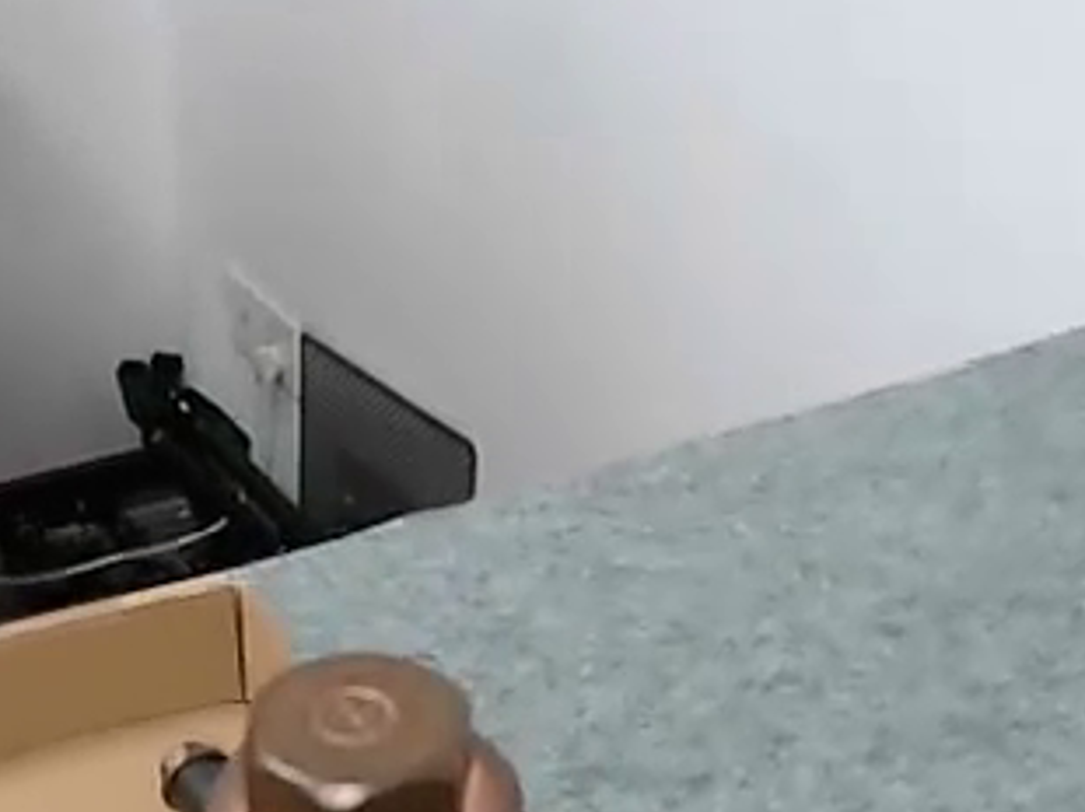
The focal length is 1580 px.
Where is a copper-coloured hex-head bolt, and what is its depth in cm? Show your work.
Location: (362, 810)
Opposite edges: (215, 791), (519, 791)
Size in the image = 519 - 215 = 304 px
Physical size ≈ 2.4 cm
Distance from the camera = focal length · physical size / size in the image = 1580 · 2.4 / 304 = 12.5 cm
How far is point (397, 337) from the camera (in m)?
1.37
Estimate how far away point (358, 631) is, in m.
0.53
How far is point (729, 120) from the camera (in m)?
0.93
